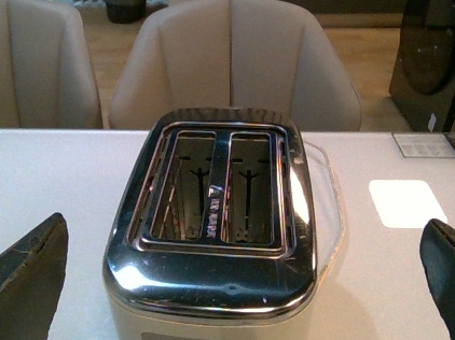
fingertip-to-toaster @ (x=214, y=239) lateral offset: 0.4 cm to the left.
approach-axis distance from the fingertips to the toaster @ (x=214, y=239): 15.2 cm.
gripper line to the toaster @ (x=214, y=239), vertical (wrist cam): 14.9 cm down.
